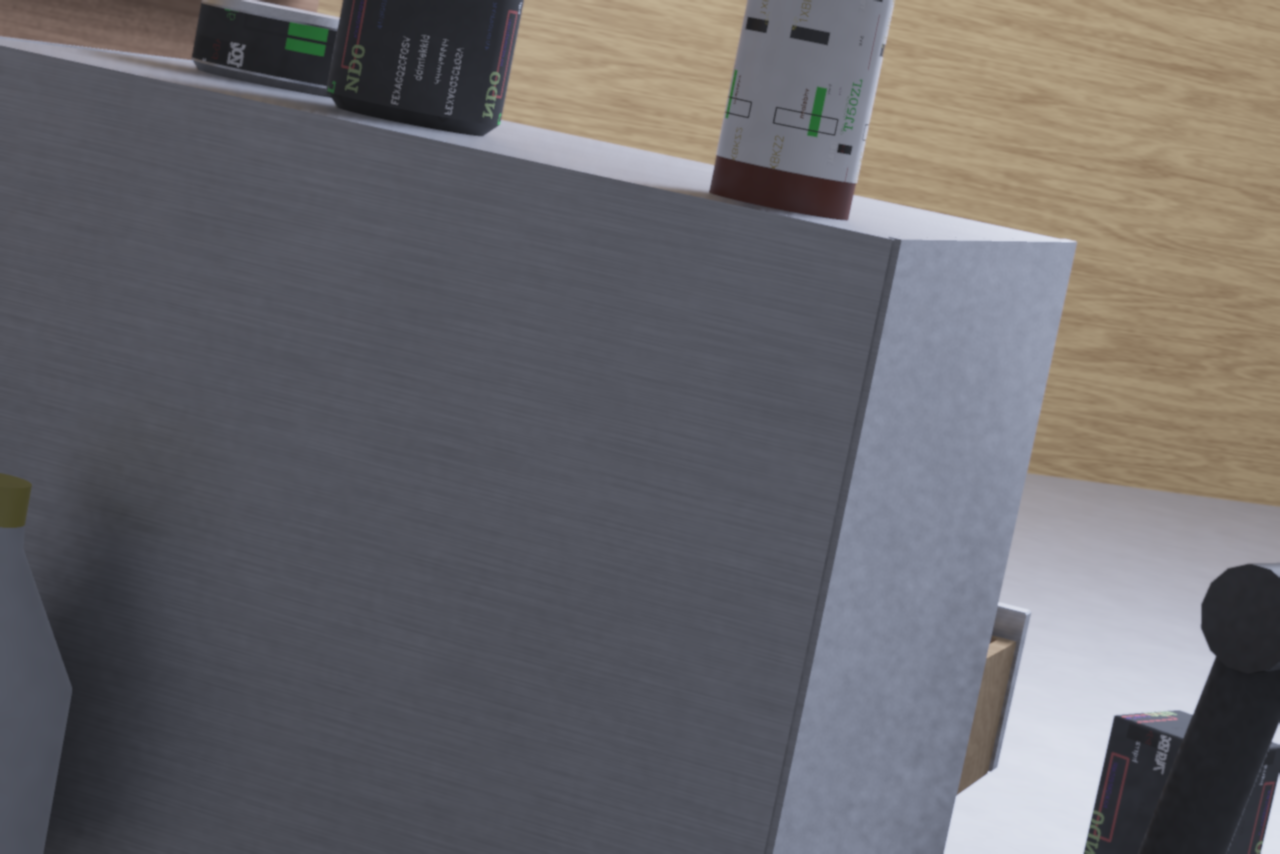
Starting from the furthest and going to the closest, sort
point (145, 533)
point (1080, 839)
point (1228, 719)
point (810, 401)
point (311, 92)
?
1. point (1080, 839)
2. point (1228, 719)
3. point (311, 92)
4. point (145, 533)
5. point (810, 401)

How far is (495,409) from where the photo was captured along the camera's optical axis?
3.818ft

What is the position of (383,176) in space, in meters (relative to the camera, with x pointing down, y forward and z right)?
(-0.097, 1.174, -0.100)

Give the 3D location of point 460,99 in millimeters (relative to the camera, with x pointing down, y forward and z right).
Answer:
(-135, 1248, -74)

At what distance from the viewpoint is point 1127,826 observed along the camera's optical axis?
5.683 feet

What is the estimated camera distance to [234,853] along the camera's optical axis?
47.74 inches

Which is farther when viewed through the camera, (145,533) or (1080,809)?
(1080,809)

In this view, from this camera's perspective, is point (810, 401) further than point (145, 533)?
No

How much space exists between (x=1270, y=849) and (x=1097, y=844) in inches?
27.01

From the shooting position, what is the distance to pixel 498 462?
1.17 m

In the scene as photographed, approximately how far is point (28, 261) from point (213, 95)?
107 millimetres

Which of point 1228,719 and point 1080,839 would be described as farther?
point 1080,839

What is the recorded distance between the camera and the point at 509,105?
405.3 centimetres

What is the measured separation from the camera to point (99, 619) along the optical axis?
122.7cm

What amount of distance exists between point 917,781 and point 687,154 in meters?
2.88

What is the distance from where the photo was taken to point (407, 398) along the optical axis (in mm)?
1176

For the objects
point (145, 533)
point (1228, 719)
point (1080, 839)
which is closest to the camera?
point (145, 533)

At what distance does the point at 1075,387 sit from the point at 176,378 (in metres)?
3.44

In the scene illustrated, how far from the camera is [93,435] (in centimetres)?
122.4

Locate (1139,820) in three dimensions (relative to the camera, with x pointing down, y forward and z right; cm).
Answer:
(22.5, 172.7, 28.5)

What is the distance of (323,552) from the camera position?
3.910ft

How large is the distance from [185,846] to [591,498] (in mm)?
228

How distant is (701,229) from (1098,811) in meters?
0.72
